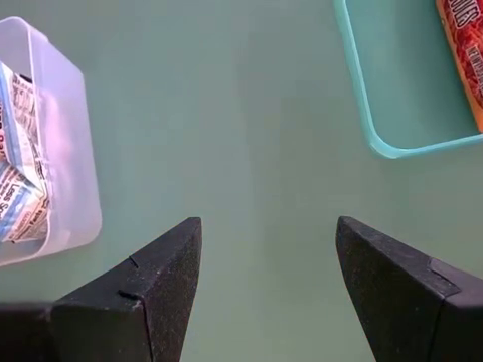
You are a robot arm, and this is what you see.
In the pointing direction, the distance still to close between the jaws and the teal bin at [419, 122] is 141mm.
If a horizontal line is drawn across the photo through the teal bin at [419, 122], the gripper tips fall below it.
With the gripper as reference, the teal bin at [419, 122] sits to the right.
